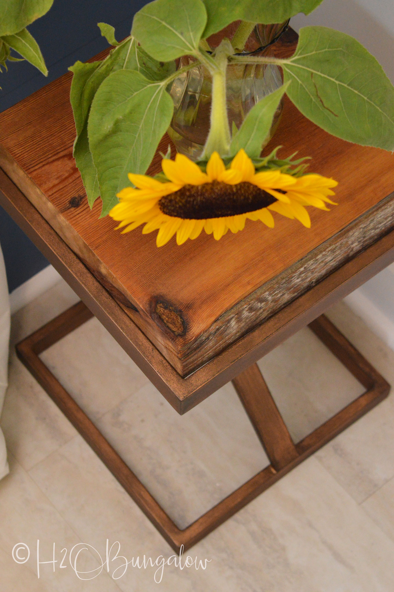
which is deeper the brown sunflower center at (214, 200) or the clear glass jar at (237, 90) clear glass jar
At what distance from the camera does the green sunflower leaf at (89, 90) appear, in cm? 70.4
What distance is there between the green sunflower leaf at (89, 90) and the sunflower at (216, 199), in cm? 16.1
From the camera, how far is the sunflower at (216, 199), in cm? 63.0
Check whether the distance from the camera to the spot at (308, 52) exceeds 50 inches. Nope
